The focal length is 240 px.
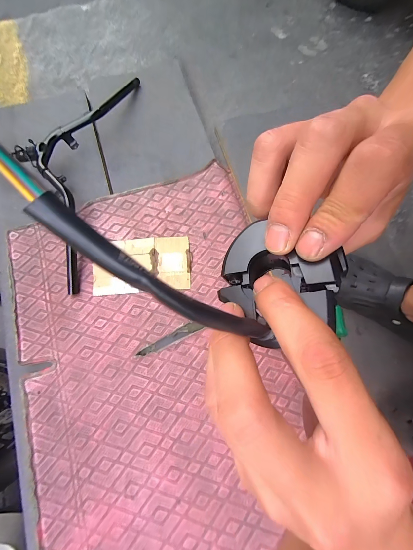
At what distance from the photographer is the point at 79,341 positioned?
1.721ft

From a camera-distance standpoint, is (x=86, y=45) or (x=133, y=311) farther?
(x=86, y=45)

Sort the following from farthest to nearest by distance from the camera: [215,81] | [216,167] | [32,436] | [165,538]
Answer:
[215,81] → [216,167] → [32,436] → [165,538]

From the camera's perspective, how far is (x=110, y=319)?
0.54m

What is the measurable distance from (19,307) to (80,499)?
40.9 centimetres

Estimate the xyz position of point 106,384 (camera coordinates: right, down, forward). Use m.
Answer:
(-0.210, 0.230, 0.500)

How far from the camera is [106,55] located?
2.507ft

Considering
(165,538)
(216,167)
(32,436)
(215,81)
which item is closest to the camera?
(165,538)

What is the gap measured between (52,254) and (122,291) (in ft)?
0.66

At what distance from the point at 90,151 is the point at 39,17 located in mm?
572

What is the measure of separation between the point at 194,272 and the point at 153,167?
32.1 centimetres

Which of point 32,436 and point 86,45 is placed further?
point 86,45

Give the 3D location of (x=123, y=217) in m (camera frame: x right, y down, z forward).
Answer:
(-0.214, -0.149, 0.610)

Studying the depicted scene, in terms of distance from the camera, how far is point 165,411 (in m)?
0.48

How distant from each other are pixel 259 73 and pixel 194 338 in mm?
823

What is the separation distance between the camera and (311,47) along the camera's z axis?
77.5 centimetres

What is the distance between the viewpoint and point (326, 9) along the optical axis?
2.707ft

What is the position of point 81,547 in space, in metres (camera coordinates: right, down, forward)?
(-0.228, 0.498, 0.434)

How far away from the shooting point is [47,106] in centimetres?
68.4

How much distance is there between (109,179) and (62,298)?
0.34 metres

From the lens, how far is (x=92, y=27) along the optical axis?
783 mm

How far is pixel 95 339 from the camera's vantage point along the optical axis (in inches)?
20.70

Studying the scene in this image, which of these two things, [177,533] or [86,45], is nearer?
[177,533]
